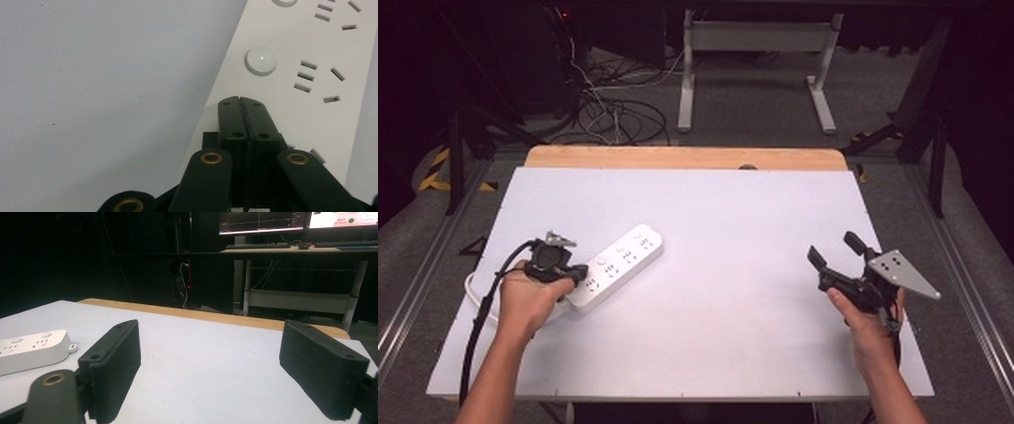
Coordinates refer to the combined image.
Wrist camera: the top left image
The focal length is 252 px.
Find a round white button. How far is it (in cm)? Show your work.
Pixel: (260, 58)
Edge pixels: (245, 62), (276, 62)
Span in pixels = 276 - 245 = 31 px
Real span ~ 1.5 cm
Distance from the camera = focal length * real span / span in pixels = 252 * 1.5 / 31 = 12.2 cm
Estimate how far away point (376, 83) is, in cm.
15.5
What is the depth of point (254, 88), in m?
0.115
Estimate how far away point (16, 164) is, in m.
0.130
